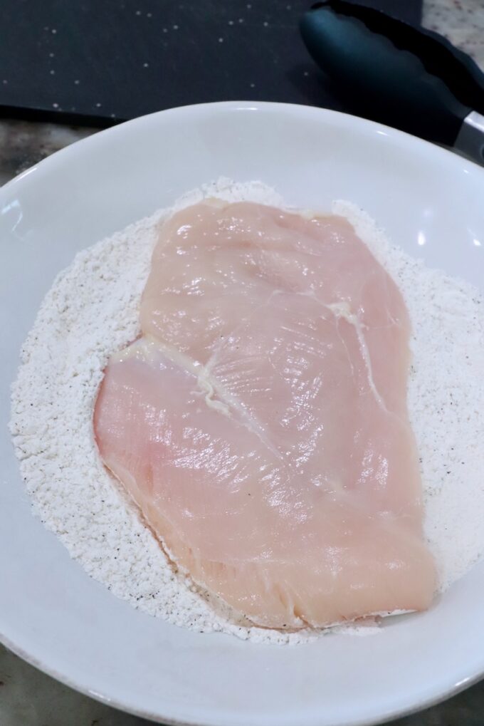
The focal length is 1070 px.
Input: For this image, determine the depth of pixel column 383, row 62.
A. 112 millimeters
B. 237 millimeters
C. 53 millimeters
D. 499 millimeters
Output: D.
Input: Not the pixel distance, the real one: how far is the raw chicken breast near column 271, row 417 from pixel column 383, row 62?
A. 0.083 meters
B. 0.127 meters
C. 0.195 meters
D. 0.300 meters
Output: C.
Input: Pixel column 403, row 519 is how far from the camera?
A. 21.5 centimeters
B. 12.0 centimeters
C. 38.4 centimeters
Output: C.
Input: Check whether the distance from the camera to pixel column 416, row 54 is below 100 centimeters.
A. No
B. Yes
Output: B.
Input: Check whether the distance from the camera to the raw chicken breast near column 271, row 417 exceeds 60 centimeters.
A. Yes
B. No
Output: B.
